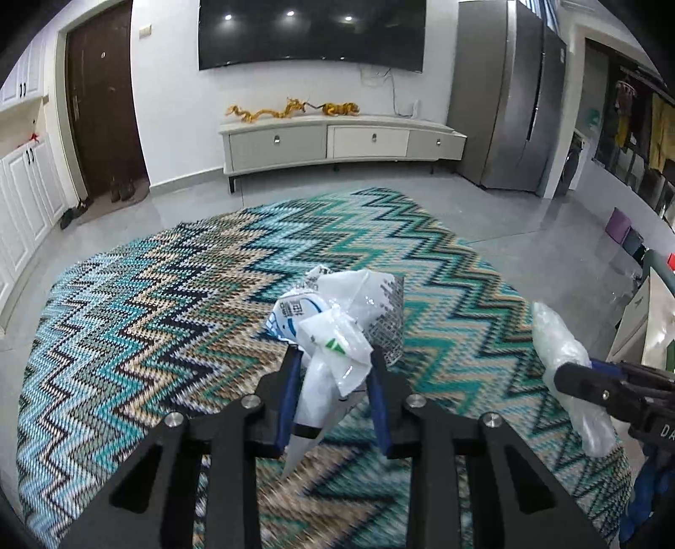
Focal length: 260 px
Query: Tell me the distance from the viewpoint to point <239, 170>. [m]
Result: approx. 1.377 meters
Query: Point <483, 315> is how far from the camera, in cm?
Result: approx. 21.9 centimeters
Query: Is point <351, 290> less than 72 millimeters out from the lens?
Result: no
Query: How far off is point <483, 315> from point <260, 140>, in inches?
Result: approx. 59.0 inches
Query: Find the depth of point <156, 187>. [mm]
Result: approx. 1466 millimeters
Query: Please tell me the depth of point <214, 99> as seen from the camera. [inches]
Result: approx. 47.9 inches
